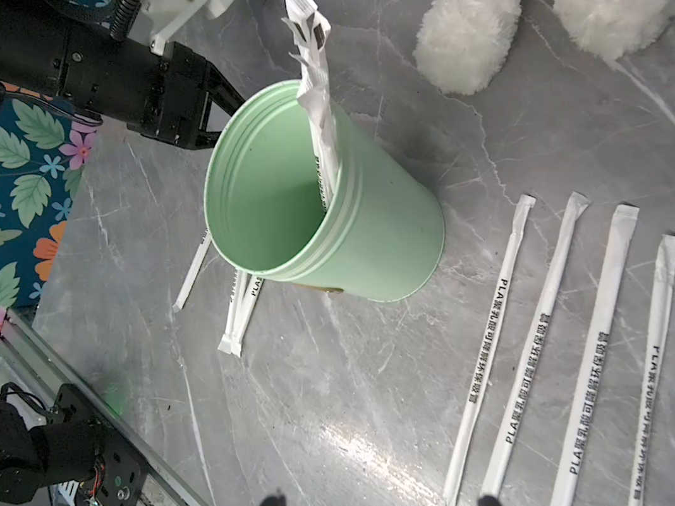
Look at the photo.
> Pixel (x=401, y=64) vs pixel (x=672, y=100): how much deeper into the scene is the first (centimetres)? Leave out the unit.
12
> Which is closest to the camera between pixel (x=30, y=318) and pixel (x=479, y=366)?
pixel (x=479, y=366)
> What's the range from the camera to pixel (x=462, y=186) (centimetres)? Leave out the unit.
35
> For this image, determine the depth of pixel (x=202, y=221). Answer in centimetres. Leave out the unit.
51
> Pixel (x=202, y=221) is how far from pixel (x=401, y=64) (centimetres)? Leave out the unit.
28
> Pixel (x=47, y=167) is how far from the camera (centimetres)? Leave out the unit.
71
